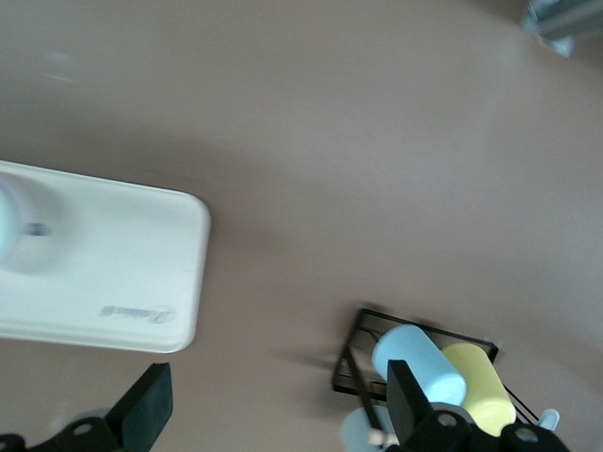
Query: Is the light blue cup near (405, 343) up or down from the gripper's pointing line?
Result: Down.
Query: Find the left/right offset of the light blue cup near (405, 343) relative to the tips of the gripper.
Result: Right by 125 mm.
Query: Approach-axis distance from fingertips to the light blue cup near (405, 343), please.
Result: Approx. 243 mm.
